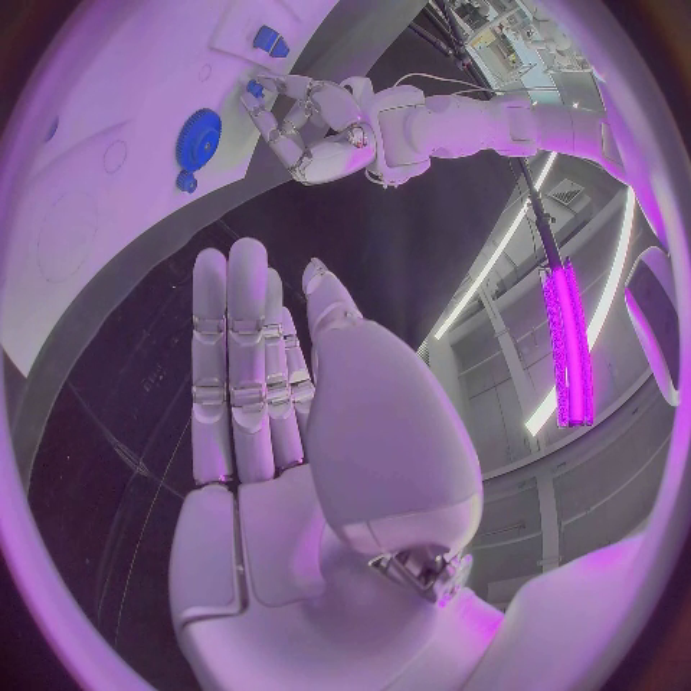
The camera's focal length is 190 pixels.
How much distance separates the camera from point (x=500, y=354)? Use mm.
Around 2081 mm
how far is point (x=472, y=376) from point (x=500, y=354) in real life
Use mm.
Around 478 mm
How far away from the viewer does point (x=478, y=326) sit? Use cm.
Around 251.2 cm
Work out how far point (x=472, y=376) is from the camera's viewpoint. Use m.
Around 2.411 m
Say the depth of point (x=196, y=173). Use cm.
Around 17.2 cm
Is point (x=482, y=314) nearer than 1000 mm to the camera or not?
Nope
